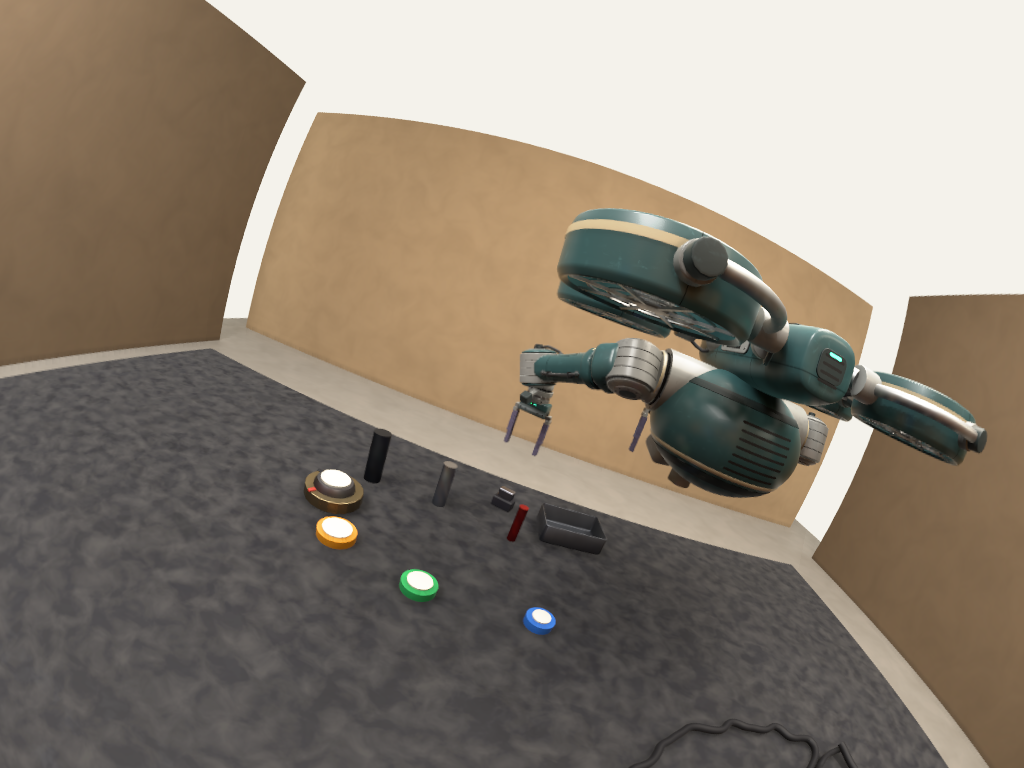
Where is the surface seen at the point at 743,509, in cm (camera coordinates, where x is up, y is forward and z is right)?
(-157.9, 414.9, 291.2)

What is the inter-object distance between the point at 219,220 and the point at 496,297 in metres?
3.18

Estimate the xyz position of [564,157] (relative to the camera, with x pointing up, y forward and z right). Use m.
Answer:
(2.522, 3.826, 0.585)

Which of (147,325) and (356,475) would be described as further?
(147,325)

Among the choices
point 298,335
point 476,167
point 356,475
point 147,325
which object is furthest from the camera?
point 298,335

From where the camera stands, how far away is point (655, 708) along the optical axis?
0.48m

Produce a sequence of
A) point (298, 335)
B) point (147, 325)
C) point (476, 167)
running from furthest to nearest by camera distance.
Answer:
point (298, 335)
point (476, 167)
point (147, 325)

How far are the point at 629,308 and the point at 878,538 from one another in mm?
4197

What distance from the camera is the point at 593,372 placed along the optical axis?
2.116ft

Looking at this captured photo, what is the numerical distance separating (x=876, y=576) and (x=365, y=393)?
18.155 ft

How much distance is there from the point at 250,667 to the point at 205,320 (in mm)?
4395

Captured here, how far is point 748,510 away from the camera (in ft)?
13.59

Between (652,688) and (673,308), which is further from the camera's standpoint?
(652,688)

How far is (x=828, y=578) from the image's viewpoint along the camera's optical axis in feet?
9.09

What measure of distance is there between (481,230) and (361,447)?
347.6cm

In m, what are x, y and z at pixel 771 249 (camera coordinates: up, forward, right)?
(1.571, 3.680, 3.031)

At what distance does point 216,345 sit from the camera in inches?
136.62

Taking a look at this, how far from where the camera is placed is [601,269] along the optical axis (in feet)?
1.11

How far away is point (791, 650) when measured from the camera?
674 mm

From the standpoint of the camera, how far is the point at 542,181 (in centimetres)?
389.8

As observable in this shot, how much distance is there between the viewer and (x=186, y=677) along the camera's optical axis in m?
0.27

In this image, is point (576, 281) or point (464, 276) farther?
point (464, 276)

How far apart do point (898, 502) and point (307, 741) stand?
14.627ft
